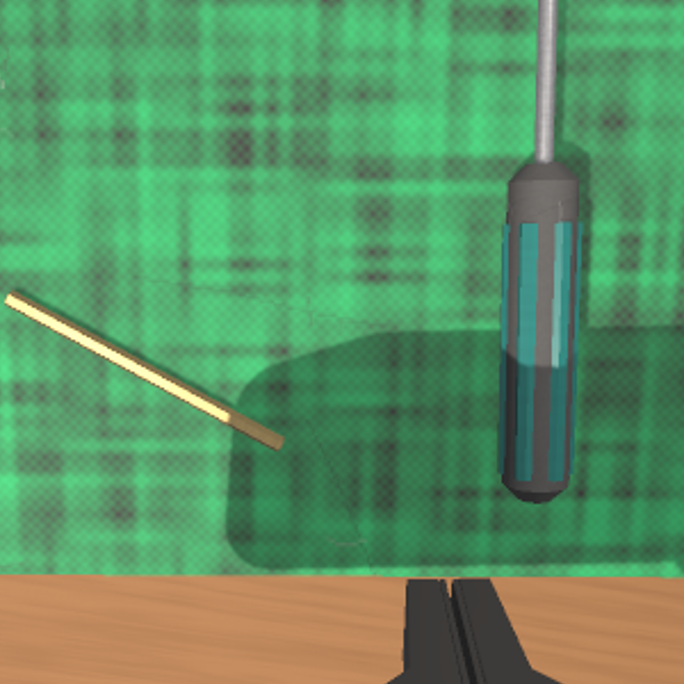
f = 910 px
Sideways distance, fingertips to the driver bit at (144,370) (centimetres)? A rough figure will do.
left: 5
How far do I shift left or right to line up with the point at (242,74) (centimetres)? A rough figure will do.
left: 3
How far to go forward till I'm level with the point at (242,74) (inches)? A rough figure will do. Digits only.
2
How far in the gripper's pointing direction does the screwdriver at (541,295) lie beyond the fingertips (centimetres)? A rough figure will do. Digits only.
3
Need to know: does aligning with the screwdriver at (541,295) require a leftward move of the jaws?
no
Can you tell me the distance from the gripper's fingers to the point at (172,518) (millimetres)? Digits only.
57
